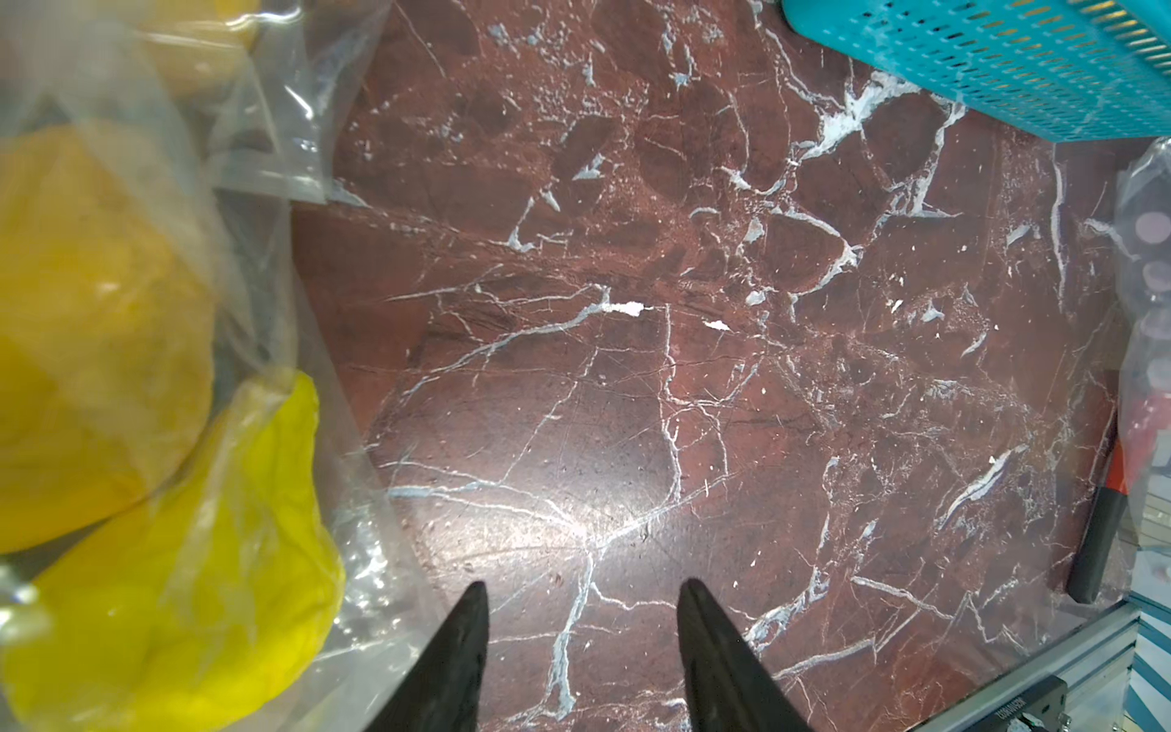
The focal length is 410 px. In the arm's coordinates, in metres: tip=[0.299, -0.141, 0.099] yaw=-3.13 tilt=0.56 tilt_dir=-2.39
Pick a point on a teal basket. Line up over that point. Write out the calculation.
Teal basket: pixel (1063, 67)
Where the gripper would land: (500, 473)
Offset right in the image ≈ 0.257 m
Offset up in the image ≈ 0.171 m
Image right, in the arm's axes = (cos(yaw), sin(yaw)) = (cos(-3.13), sin(-3.13)) = (-1.000, -0.012)
Image up, in the arm's axes = (-sin(yaw), cos(yaw)) = (0.012, -1.000)
Move = offset right × image right + offset up × image up = 0.257 × (-1.000, -0.012) + 0.171 × (0.012, -1.000) = (-0.255, -0.174) m
Goal = tip + move = (0.299, -0.141) + (-0.255, -0.174) = (0.044, -0.315) m
Distance to move = √((-0.255)² + (-0.174)²) = 0.309 m
Lined up before the move (within 0.02 m)? 0.309 ≥ 0.02, so no
